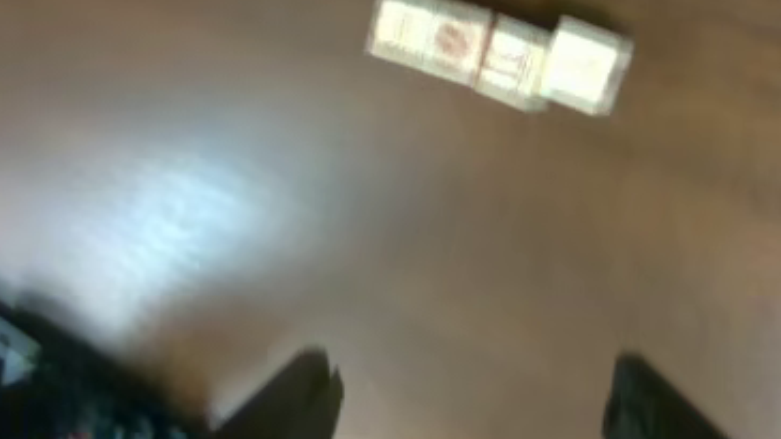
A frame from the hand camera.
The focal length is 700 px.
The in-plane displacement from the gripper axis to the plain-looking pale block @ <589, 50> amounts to 5 cm right and 3 cm down.
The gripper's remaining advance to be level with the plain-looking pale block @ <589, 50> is 23 cm.
